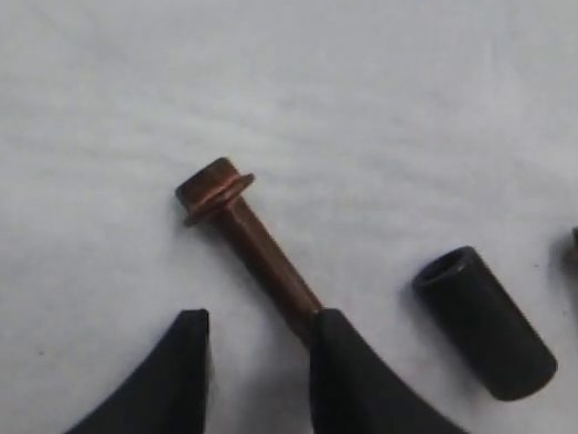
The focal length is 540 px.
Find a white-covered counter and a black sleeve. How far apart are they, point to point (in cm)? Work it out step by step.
White-covered counter: pixel (71, 88), depth ≈ 13.0 cm
Black sleeve: pixel (482, 321), depth ≈ 12.4 cm
Gap in the image plane ≈ 11.0 cm
Depth gap = 13.0 − 12.4 = 0.6 cm
Straight-line distance = √(gap in the image plane² + depth gap²) = √(11.0² + 0.6²) = 11.0 cm
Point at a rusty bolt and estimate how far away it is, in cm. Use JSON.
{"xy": [234, 229], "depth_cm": 12.2}
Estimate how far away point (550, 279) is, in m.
0.144
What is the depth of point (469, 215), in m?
0.143
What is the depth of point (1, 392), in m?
0.116
